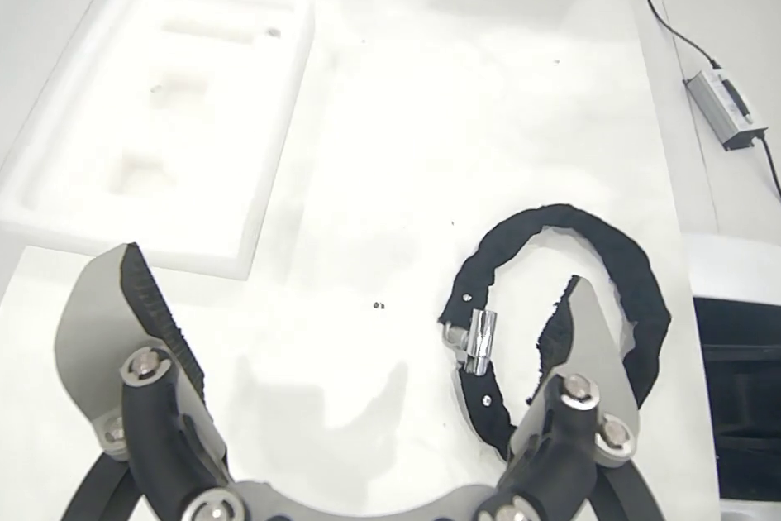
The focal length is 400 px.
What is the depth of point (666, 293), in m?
0.35
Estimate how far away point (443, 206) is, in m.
0.37
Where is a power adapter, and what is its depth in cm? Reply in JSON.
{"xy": [711, 88], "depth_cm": 123.9}
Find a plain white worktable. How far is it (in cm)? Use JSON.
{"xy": [476, 83], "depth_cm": 43.0}
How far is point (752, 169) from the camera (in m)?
1.21
